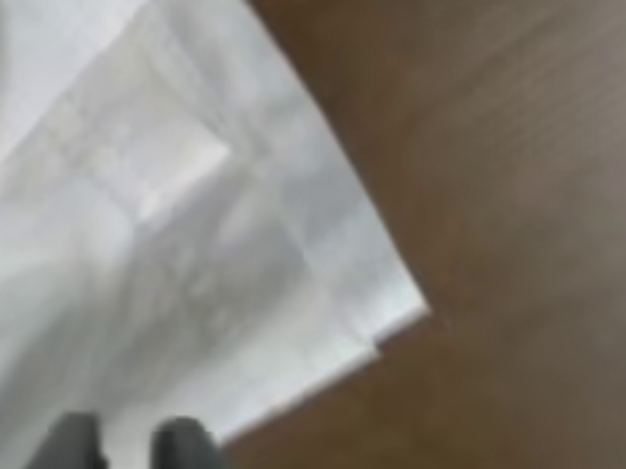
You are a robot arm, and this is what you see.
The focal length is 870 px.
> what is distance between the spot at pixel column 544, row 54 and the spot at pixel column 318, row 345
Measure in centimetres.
6.2 centimetres.
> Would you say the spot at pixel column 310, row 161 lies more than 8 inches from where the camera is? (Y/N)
N.
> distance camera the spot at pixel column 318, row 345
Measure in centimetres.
16.1 centimetres.
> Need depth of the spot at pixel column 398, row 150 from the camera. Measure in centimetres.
14.7 centimetres.
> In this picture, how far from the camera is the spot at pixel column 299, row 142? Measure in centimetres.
14.3 centimetres.
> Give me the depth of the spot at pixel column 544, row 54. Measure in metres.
0.144 metres.
